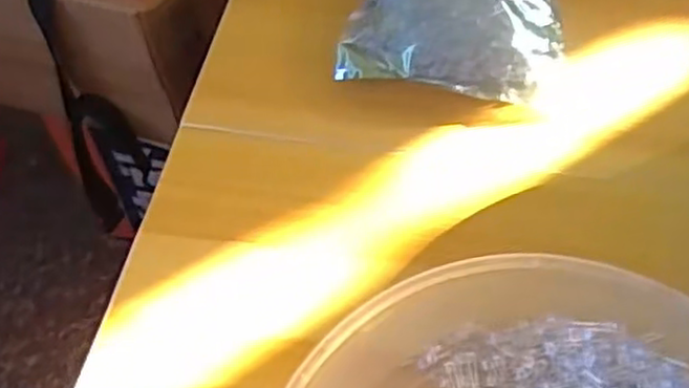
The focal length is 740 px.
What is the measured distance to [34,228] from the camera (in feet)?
3.409

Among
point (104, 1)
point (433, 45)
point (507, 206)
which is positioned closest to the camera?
point (507, 206)

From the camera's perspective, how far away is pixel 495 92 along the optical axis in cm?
42.6

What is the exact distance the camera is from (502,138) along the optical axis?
0.412m

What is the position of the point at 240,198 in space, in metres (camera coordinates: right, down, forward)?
(-0.055, 0.002, 0.401)

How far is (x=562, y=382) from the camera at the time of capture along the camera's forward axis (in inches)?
12.97

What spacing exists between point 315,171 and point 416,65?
0.086 metres

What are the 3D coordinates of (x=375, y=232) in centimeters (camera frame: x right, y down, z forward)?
(1.6, 1.9, 38.0)

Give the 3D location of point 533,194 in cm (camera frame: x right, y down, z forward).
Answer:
(10.0, 0.0, 39.2)

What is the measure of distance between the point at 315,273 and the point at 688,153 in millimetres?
203

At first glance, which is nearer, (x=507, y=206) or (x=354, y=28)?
(x=507, y=206)

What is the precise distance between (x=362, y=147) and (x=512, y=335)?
13.8cm

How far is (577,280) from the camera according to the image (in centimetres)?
33.1

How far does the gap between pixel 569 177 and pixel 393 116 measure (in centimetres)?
10.6

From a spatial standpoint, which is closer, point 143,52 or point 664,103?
point 664,103

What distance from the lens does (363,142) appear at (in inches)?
16.64

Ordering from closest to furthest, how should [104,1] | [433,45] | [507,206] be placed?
1. [507,206]
2. [433,45]
3. [104,1]

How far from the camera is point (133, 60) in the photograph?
0.593 m

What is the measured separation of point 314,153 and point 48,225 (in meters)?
0.740

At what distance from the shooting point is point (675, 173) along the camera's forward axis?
1.240ft

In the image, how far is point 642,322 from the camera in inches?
12.85

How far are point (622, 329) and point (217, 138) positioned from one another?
23.4cm

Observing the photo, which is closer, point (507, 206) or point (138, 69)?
point (507, 206)
